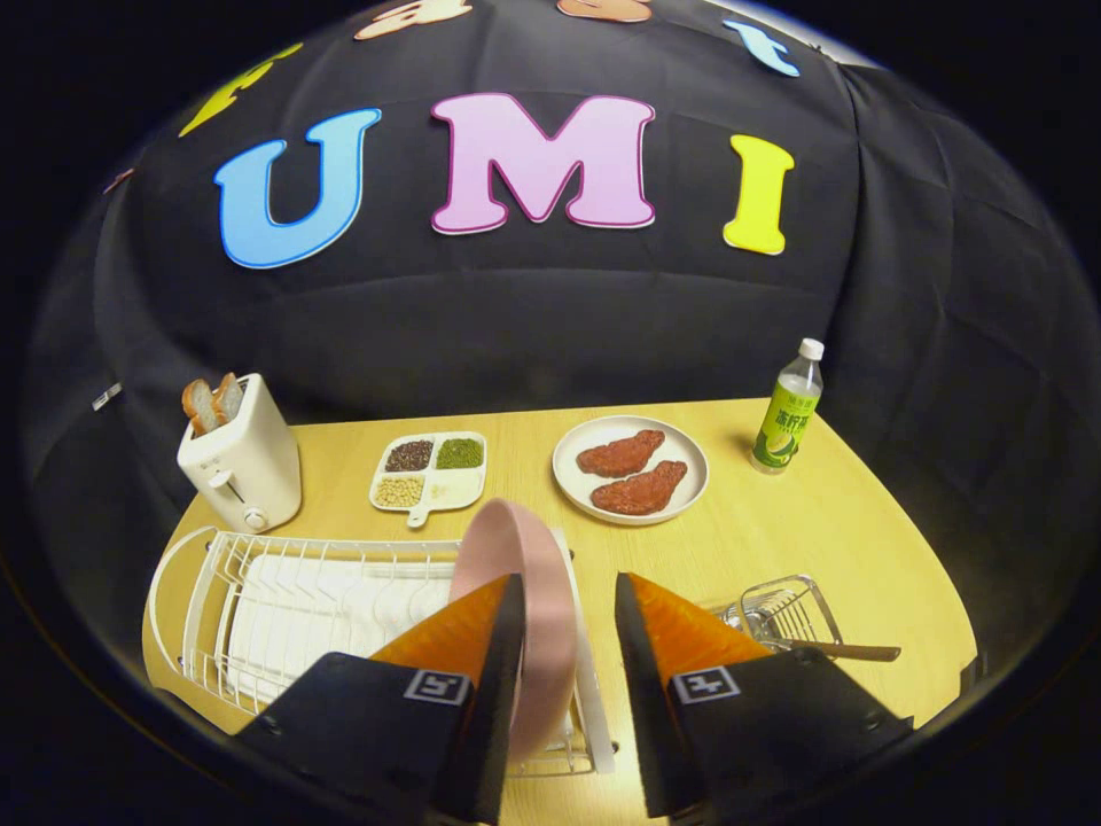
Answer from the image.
Question: Quick check: width of the white plate at <608, 428>? Answer in a sentence.
Answer: The breadth of the white plate at <608, 428> is about 7.9 in.

Question: Which has the larger depth value, the dish rack at <297, 600> or the white plate at <608, 428>? Answer in a sentence.
Answer: For the dish rack at <297, 600> versus the white plate at <608, 428>, the deeper object is the white plate.

